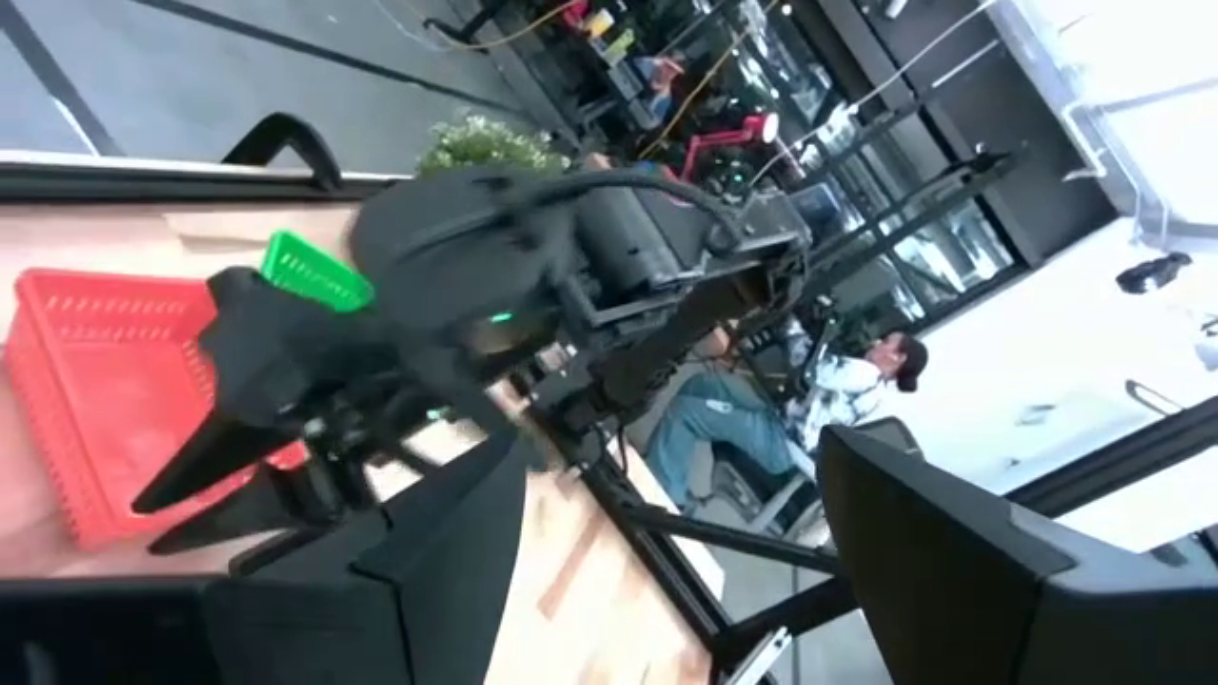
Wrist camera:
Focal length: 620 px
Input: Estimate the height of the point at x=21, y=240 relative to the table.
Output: around 0 millimeters
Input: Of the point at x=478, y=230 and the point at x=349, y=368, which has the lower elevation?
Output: the point at x=349, y=368
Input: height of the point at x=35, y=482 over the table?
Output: around 0 millimeters
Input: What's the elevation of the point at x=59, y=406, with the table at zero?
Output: around 42 millimeters
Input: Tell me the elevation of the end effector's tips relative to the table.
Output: around 355 millimeters
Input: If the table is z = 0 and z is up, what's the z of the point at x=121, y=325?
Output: around 19 millimeters
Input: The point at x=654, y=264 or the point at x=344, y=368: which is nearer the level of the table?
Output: the point at x=344, y=368
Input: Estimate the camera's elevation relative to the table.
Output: around 394 millimeters
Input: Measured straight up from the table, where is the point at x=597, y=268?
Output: around 306 millimeters
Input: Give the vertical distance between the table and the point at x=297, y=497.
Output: around 151 millimeters
